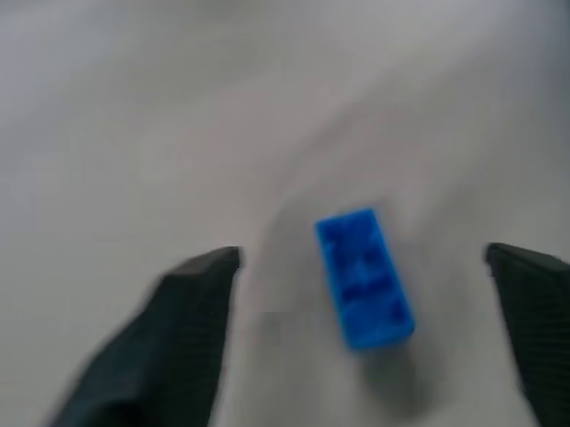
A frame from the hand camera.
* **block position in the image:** (366, 278)
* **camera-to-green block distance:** not visible
